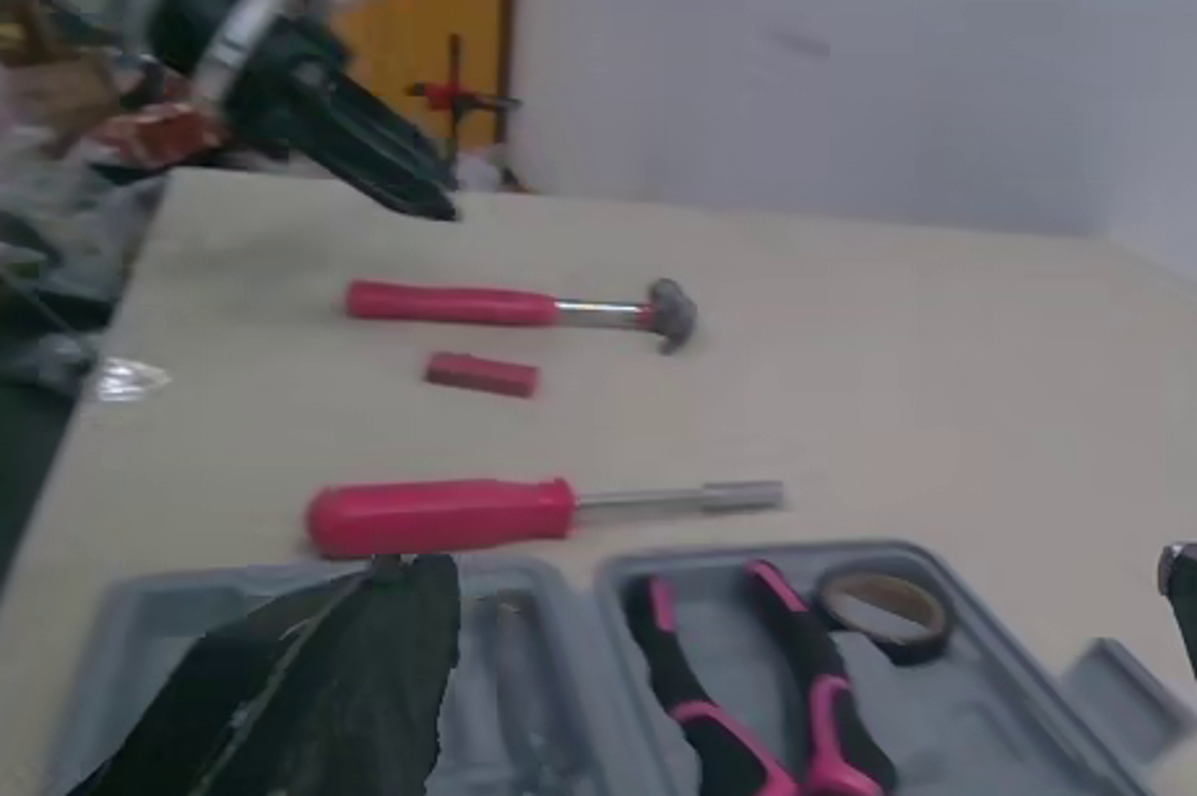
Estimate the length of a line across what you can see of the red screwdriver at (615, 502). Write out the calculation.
Actual size ≈ 17.1 cm
Edges: (308, 525), (783, 491)
Size in pixels = √((783 - 308)² + (525 - 491)²) = 476 px
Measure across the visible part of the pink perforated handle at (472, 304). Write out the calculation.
Actual size ≈ 10.0 cm
Edges: (347, 299), (557, 309)
Size in pixels = √((557 - 347)² + (309 - 299)²) = 210 px
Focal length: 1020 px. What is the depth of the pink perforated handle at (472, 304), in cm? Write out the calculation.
Depth = focal length · actual size / size in pixels = 1020 · 10.0 / 210 = 48.6 cm
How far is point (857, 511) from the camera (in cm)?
40.4
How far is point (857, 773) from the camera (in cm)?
24.5
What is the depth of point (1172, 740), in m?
0.264
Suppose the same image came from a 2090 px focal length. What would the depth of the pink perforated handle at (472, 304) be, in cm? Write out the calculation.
Depth = focal length · actual size / size in pixels = 2090 · 10.0 / 210 = 99.5 cm
